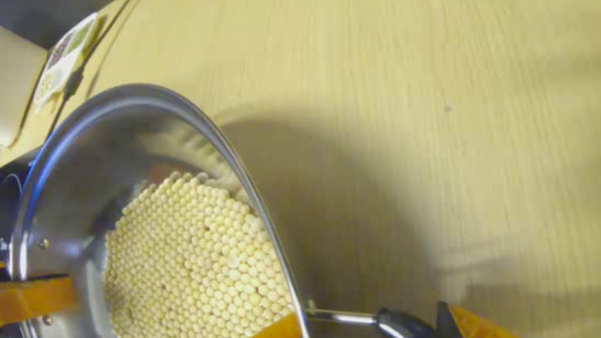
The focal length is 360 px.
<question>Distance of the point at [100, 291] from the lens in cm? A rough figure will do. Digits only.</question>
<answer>27</answer>
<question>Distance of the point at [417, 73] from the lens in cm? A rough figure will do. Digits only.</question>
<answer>21</answer>
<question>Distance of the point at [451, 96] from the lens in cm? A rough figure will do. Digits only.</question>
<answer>19</answer>
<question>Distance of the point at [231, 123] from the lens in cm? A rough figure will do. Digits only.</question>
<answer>26</answer>
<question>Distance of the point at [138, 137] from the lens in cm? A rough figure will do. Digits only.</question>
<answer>22</answer>
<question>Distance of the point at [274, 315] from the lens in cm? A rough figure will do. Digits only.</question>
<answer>18</answer>
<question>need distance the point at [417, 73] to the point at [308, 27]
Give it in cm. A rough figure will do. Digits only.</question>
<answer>11</answer>
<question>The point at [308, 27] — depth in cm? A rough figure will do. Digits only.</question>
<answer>26</answer>
